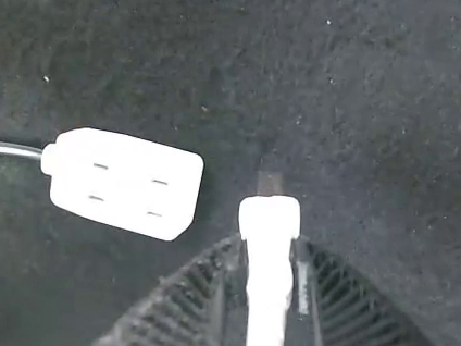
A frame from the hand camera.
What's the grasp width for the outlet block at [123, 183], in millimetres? 34 mm
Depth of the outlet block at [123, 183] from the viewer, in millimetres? 183 mm
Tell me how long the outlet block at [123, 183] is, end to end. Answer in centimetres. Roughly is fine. 6 cm
